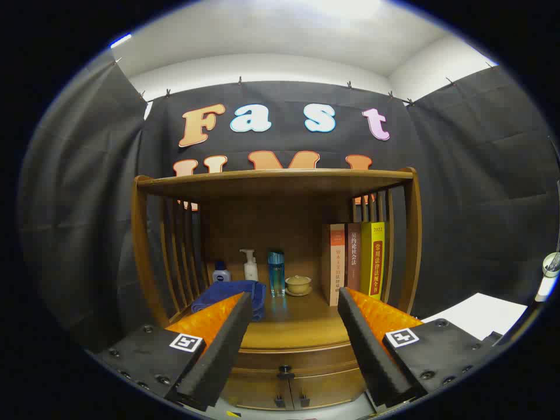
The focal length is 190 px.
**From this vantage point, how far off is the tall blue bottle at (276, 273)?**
58.9 cm

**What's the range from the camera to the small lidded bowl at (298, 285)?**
55.3 cm

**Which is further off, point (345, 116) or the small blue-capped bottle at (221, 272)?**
point (345, 116)

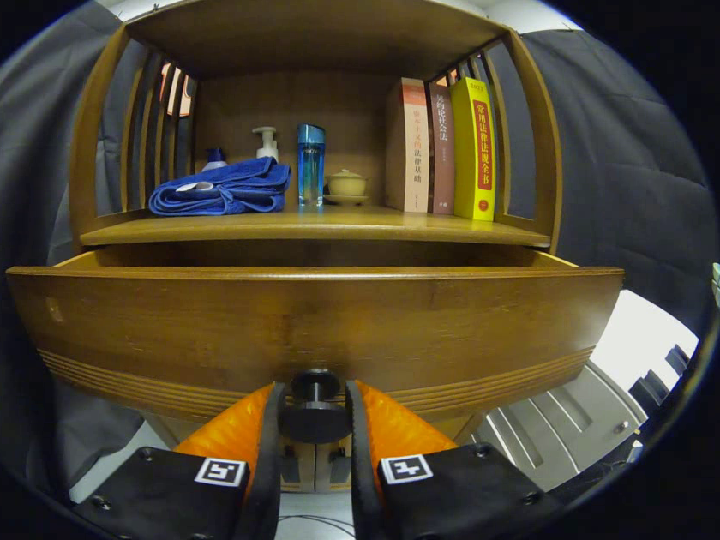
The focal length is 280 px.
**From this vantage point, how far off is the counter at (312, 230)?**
23.3 cm

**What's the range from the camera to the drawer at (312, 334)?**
13.8 cm

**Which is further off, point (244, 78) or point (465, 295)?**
point (244, 78)

